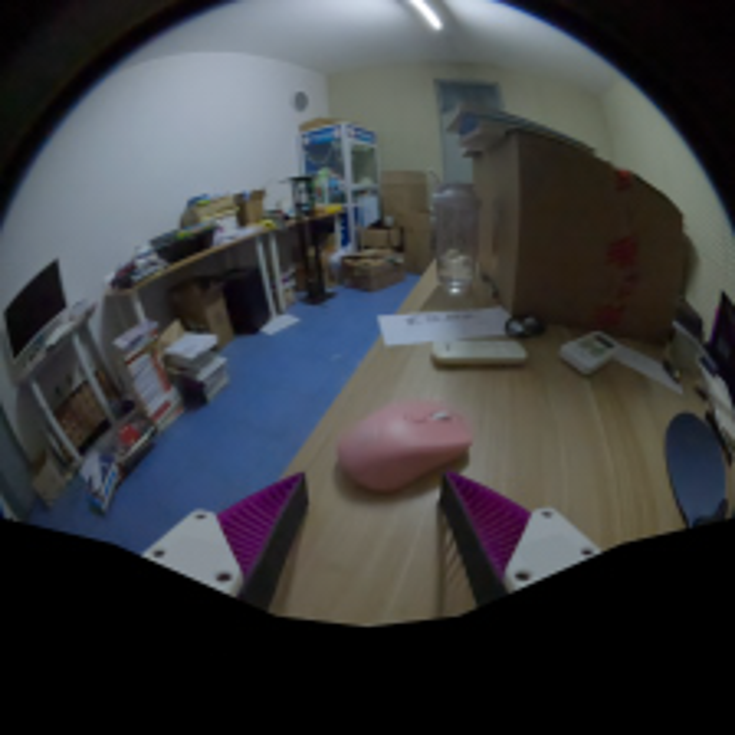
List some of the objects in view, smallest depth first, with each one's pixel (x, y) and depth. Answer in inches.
1. pink computer mouse: [395, 444], 8.0 in
2. white electronic device: [592, 349], 12.1 in
3. white electronic device: [474, 349], 13.2 in
4. white paper sheet: [477, 323], 16.4 in
5. clear plastic bottle: [454, 205], 16.9 in
6. stack of books: [195, 365], 51.4 in
7. white paper sheet: [191, 346], 52.3 in
8. large cardboard box: [198, 303], 65.4 in
9. large cardboard box: [369, 270], 98.3 in
10. large cardboard box: [401, 191], 107.1 in
11. large cardboard box: [418, 228], 112.8 in

